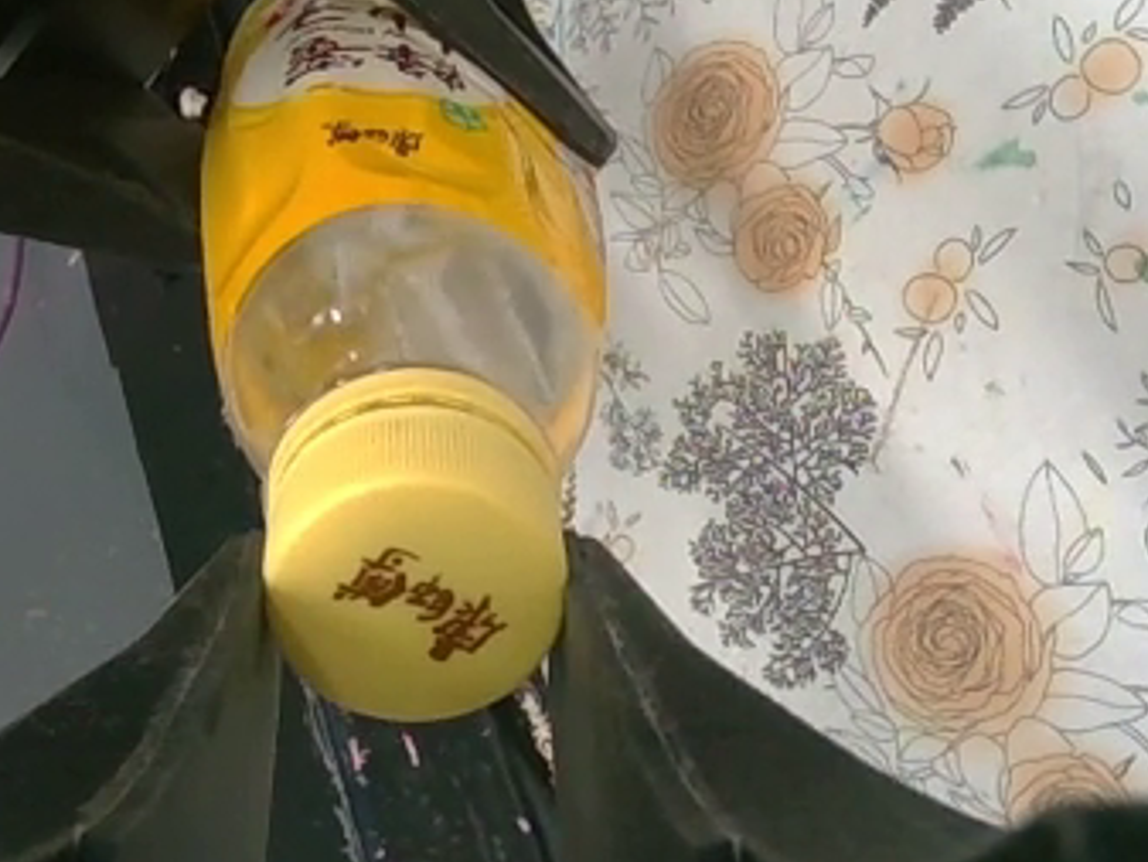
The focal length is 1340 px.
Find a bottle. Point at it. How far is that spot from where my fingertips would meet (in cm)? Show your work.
Where the fingertips would meet: pixel (421, 562), depth ≈ 14.9 cm
Bottle: pixel (407, 270), depth ≈ 16.0 cm
Ahead = object depth - fingertip depth = 16.0 - 14.9 = 1.1 cm
Right of the fingertips ≈ -0.2 cm
Down from the fingertips ≈ -3.3 cm
Distance = sqrt(ahead^2 + right^2 + down^2) = sqrt(1.1^2 + (-0.2)^2 + (-3.3)^2) = 3.5 cm
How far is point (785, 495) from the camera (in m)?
0.32
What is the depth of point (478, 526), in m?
0.13
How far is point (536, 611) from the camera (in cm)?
13.6
